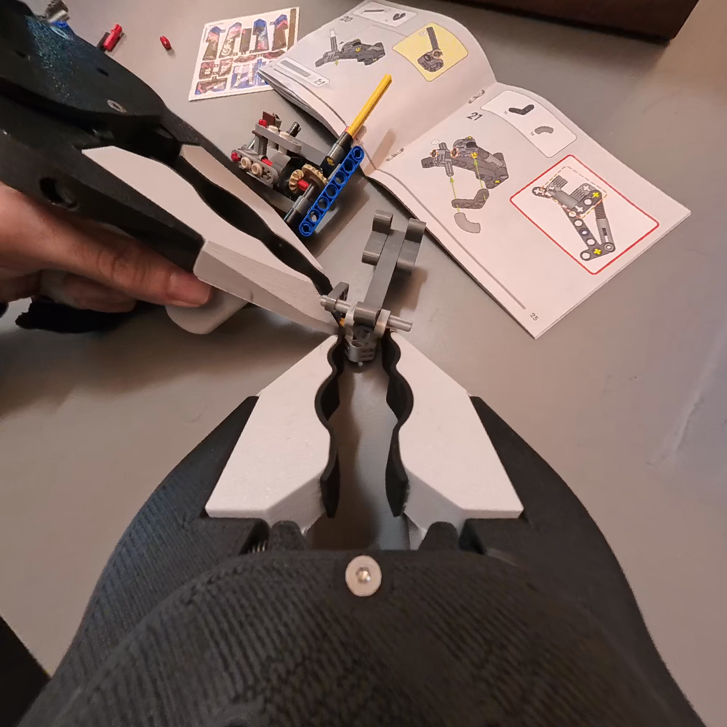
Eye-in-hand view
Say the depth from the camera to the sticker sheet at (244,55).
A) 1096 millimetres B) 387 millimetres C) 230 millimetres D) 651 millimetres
C) 230 millimetres
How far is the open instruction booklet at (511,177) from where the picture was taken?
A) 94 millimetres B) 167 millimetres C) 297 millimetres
B) 167 millimetres
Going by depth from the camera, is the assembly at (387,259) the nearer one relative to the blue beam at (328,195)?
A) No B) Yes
B) Yes
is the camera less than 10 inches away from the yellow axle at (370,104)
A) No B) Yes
B) Yes
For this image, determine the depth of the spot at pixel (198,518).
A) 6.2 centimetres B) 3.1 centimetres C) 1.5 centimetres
A) 6.2 centimetres
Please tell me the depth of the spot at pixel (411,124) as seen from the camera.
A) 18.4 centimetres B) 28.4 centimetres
A) 18.4 centimetres
